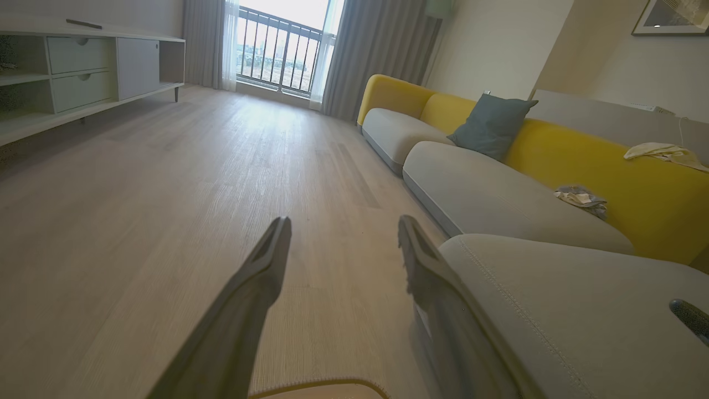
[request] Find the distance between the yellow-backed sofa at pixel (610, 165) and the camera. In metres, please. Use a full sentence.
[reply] The range from the camera to the yellow-backed sofa at pixel (610, 165) is 1.180 metres.
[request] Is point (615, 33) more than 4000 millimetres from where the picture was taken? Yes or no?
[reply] no
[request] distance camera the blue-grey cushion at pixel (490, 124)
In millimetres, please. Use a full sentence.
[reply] Measured from the camera, the blue-grey cushion at pixel (490, 124) is 1743 millimetres away.
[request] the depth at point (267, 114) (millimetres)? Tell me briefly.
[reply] The distance between the lens and point (267, 114) is 2624 millimetres.
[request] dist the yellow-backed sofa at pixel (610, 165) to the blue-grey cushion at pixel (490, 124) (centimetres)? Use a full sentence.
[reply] The segment joining the yellow-backed sofa at pixel (610, 165) and the blue-grey cushion at pixel (490, 124) has a length of 69.9 centimetres.
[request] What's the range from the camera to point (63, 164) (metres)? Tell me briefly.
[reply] The z-distance from the camera to point (63, 164) is 1.038 metres.
